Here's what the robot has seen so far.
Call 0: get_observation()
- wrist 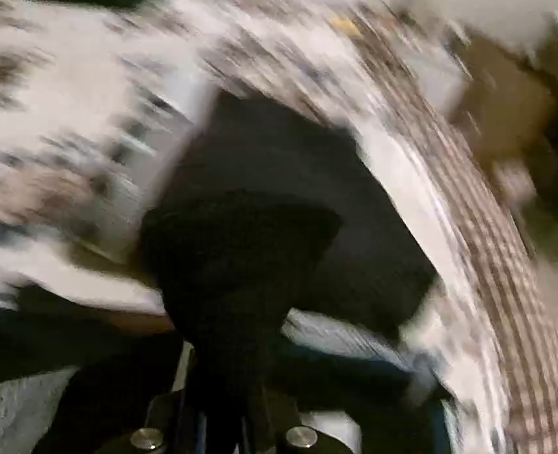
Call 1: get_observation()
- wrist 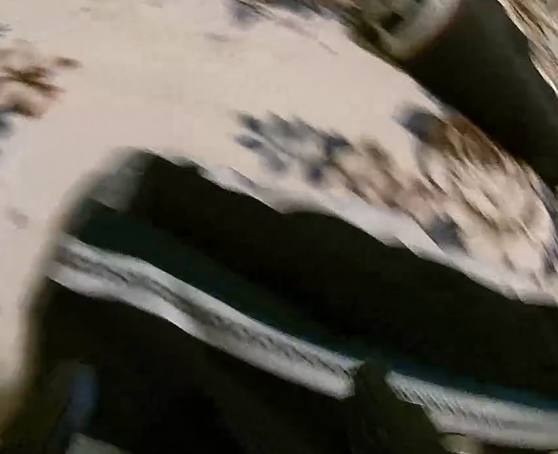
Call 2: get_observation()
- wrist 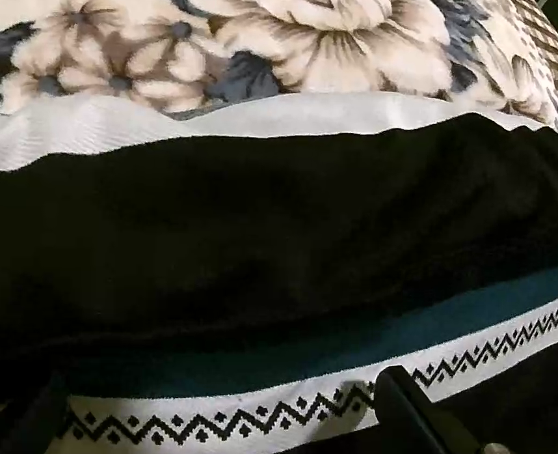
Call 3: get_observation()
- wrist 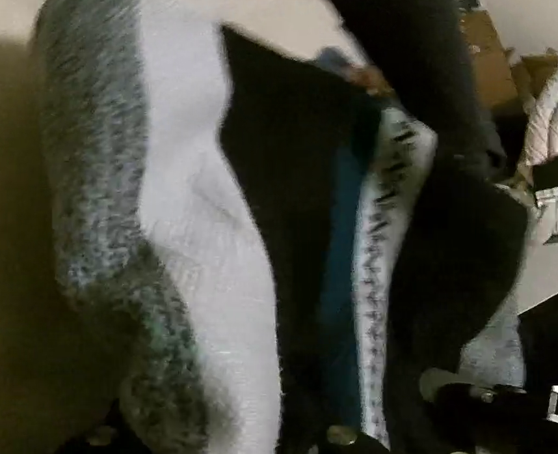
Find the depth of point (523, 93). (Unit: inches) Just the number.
70.7
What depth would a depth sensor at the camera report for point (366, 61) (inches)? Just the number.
11.7
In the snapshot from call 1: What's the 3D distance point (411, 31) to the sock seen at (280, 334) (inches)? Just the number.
14.0
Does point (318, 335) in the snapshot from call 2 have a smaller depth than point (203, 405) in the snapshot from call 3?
No
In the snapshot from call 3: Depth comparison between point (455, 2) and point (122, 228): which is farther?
point (455, 2)
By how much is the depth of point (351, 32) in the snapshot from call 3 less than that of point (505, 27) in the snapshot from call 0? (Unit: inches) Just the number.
56.3
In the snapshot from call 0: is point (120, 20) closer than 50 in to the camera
Yes
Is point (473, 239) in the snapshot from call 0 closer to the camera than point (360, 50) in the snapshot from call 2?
No
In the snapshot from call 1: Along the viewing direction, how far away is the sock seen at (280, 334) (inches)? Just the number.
8.3
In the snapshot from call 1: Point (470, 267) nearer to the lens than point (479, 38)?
Yes
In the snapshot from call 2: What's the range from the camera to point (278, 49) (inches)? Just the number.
8.0
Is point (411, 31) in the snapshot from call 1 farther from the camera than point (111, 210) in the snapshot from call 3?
Yes
